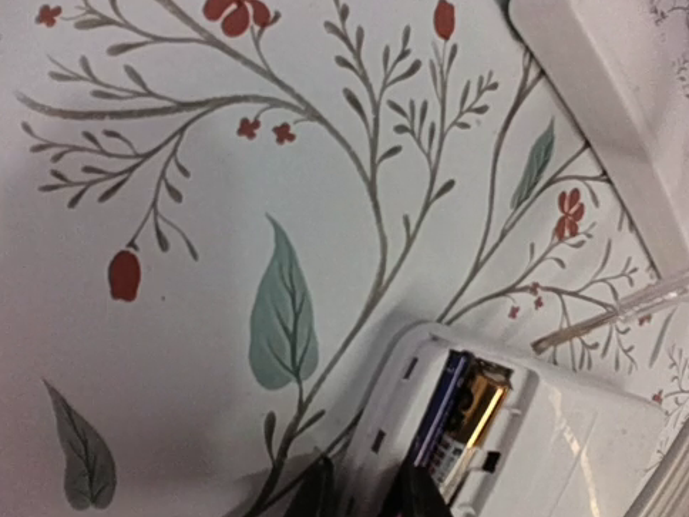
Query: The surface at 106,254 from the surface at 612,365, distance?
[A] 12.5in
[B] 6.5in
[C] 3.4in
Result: [B]
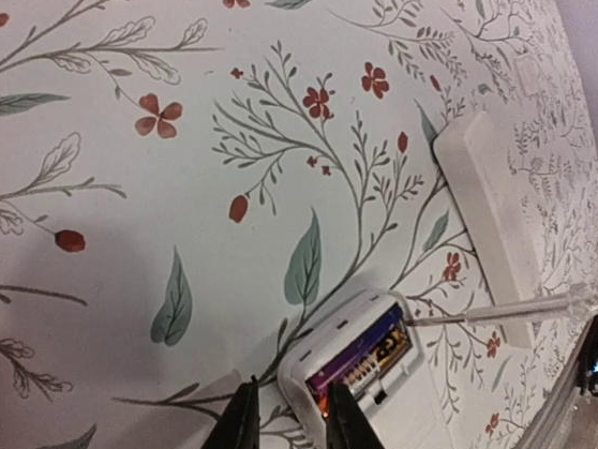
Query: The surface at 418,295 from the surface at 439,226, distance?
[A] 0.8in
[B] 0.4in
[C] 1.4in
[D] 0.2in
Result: [C]
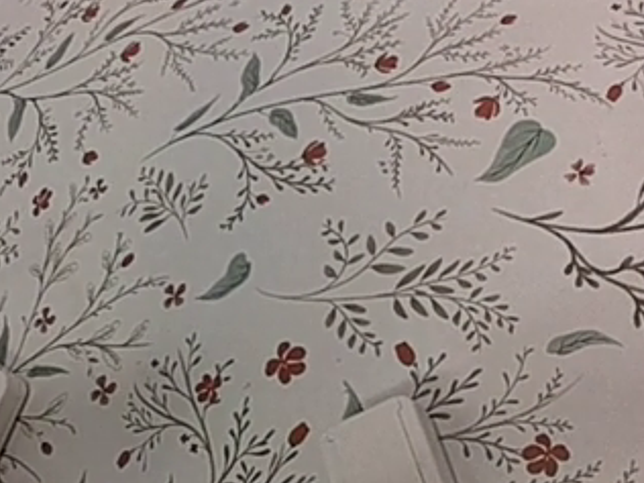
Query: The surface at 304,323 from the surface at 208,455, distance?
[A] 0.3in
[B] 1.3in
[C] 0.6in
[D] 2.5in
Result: [D]
